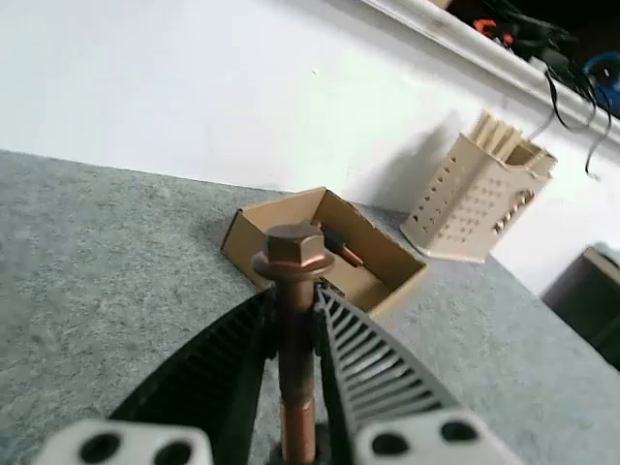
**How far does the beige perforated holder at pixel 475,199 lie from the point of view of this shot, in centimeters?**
about 60.6 centimeters

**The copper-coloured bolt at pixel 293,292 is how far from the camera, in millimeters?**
about 121 millimeters

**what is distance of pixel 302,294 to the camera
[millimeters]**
about 122 millimeters

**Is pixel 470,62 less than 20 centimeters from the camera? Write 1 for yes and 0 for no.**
0

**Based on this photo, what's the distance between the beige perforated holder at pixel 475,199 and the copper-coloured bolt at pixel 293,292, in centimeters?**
about 54.1 centimeters

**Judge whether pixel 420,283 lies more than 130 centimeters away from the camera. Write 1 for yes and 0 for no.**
0

